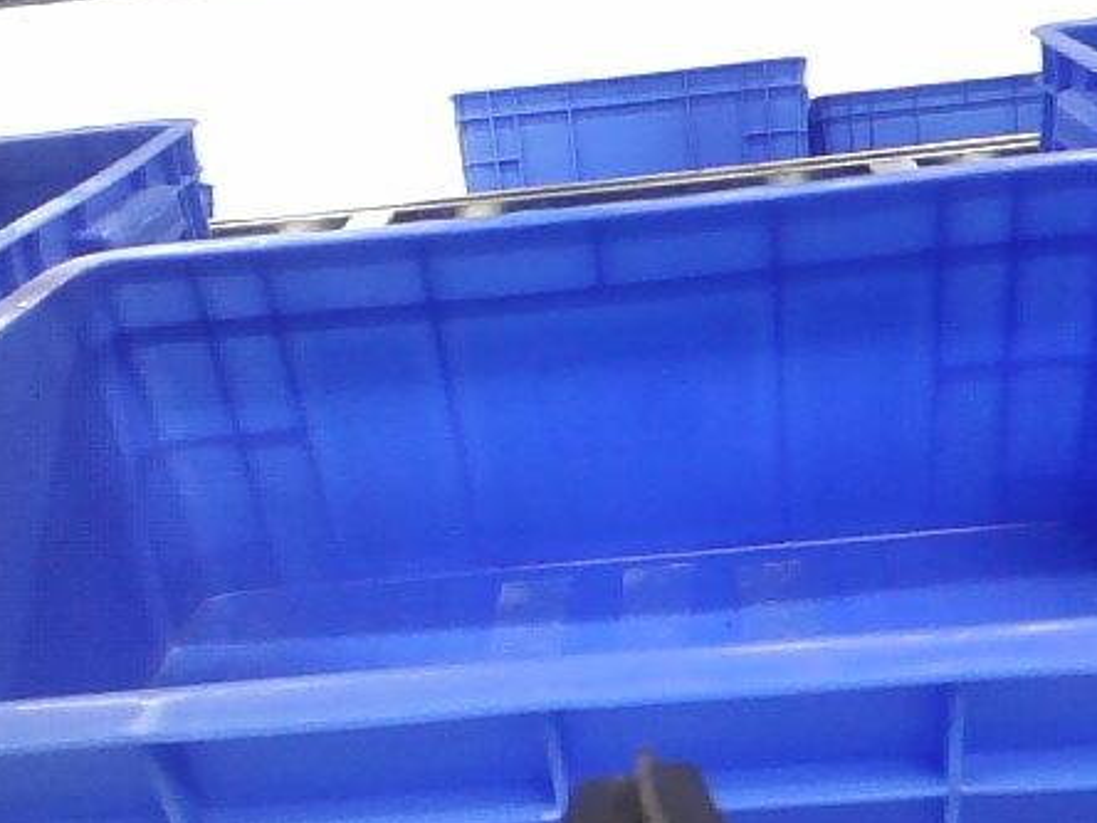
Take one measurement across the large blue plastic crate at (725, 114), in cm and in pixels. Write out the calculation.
Physical size: about 39.9 cm
Edges: (459, 144), (805, 106)
Size in the image = sqrt((805 - 459)^2 + (144 - 106)^2) = 348 px
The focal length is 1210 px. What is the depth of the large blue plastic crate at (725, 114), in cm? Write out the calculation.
Depth = focal length * physical size / size in the image = 1210 * 39.9 / 348 = 138.7 cm
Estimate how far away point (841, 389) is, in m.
0.49
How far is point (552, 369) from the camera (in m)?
0.49
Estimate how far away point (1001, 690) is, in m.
0.20
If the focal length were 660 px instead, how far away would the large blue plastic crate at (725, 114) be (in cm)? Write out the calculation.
Depth = focal length * physical size / size in the image = 660 * 39.9 / 348 = 75.7 cm
